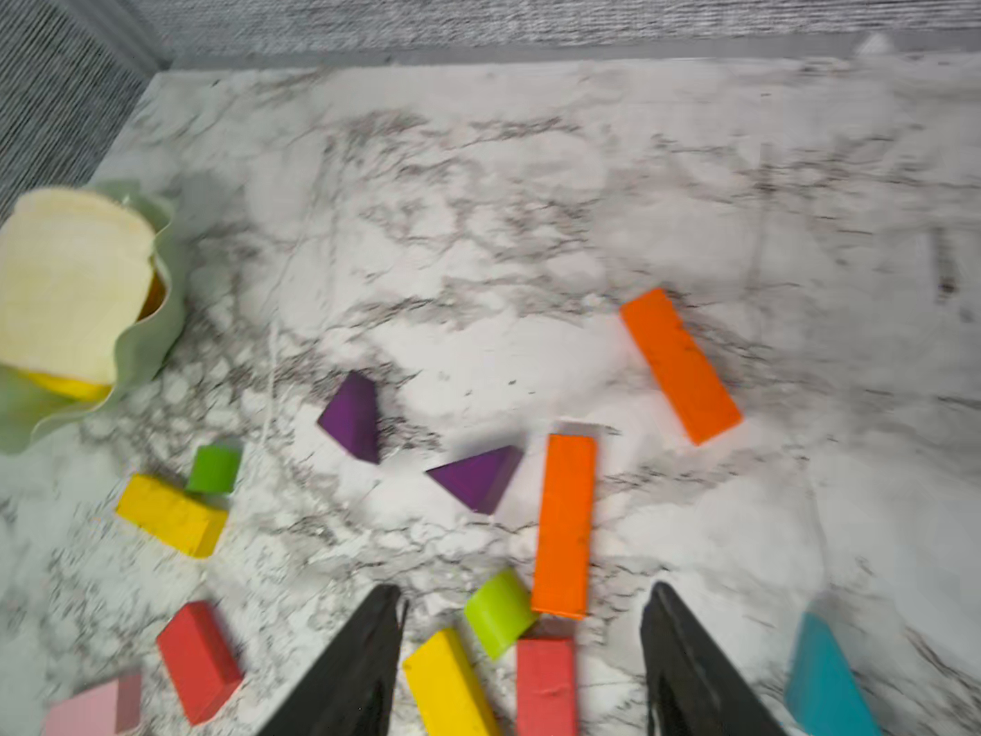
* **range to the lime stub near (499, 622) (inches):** 10
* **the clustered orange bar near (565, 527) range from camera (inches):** 10
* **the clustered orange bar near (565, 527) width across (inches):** 1
